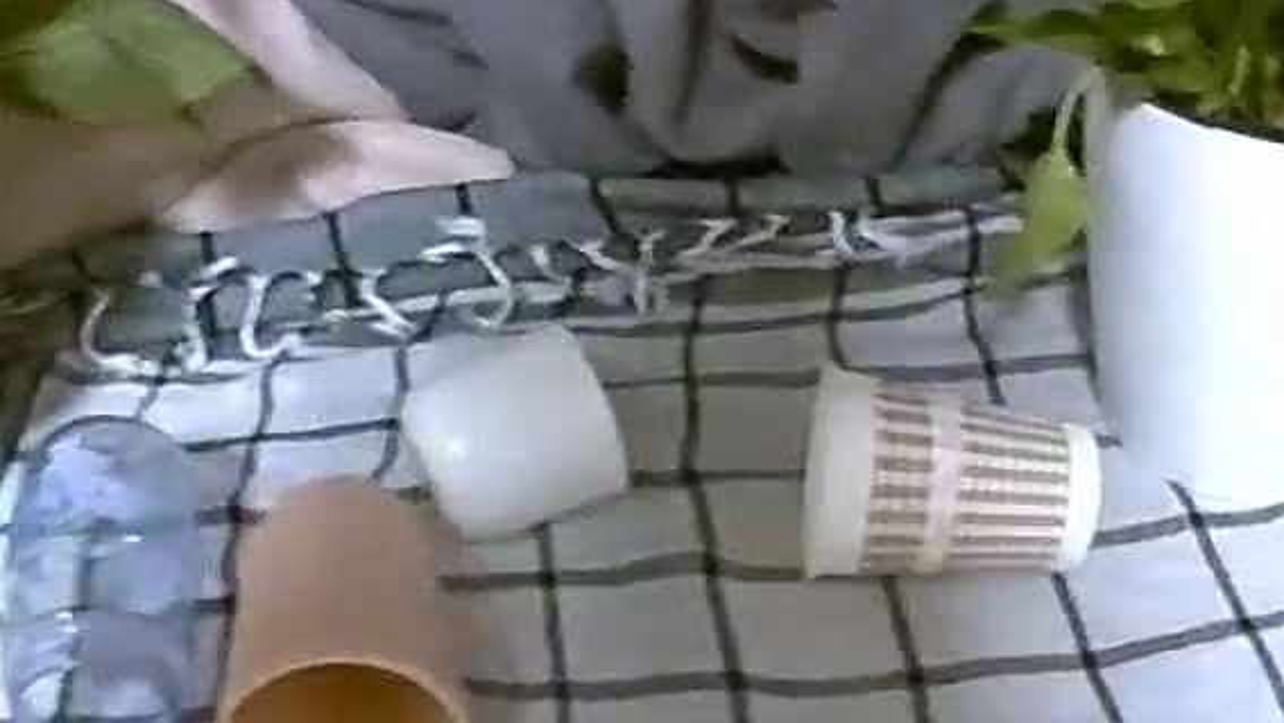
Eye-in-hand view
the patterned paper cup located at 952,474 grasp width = 5.9 centimeters.
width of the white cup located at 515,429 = 7.0 centimeters.
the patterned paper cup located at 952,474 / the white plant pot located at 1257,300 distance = 12.2 centimeters.
